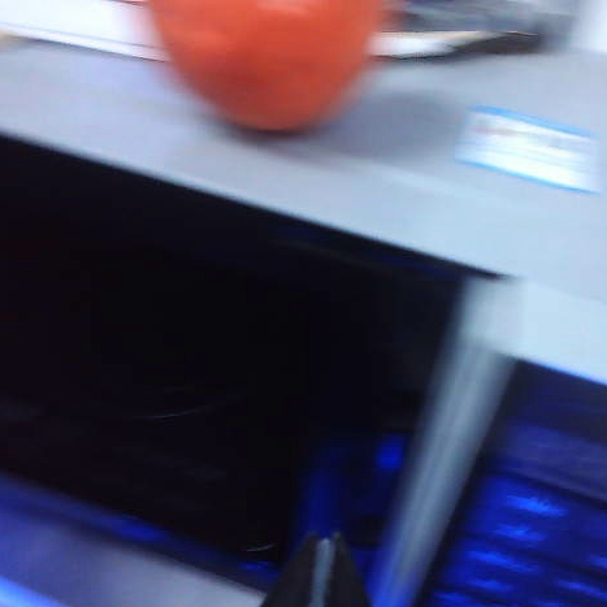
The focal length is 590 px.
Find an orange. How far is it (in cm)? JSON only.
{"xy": [269, 59], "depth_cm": 15.1}
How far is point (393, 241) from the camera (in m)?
0.160
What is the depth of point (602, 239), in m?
0.177
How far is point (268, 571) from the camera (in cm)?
30.5
